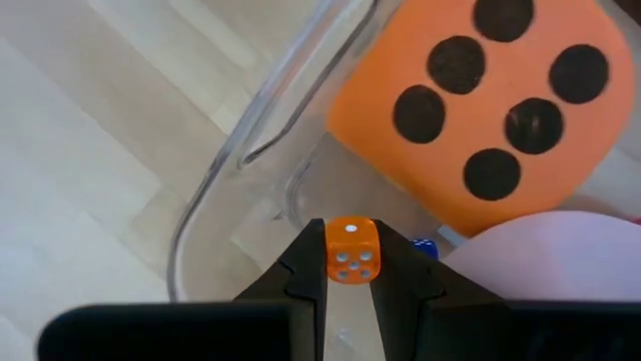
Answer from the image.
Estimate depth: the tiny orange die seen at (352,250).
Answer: 0.086 metres
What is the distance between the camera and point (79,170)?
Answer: 0.199 metres
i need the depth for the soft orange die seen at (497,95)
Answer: 0.098 metres
